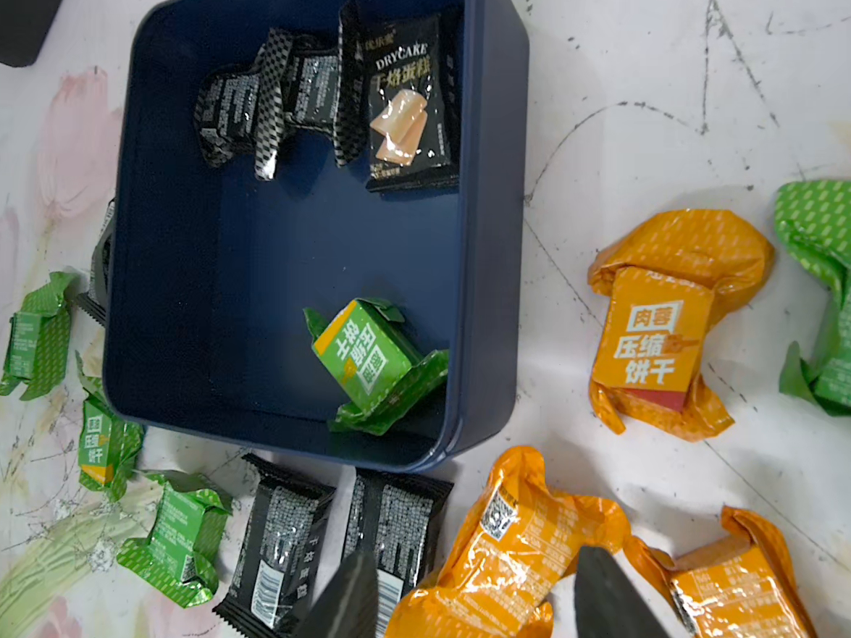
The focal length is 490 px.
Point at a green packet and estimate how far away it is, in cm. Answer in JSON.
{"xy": [170, 557], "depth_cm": 25.9}
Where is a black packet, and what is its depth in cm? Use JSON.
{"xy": [262, 606], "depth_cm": 23.0}
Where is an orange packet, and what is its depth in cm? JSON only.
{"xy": [474, 609], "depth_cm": 17.9}
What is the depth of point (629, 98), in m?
0.197
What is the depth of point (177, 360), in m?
0.262
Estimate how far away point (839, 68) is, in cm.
16.9
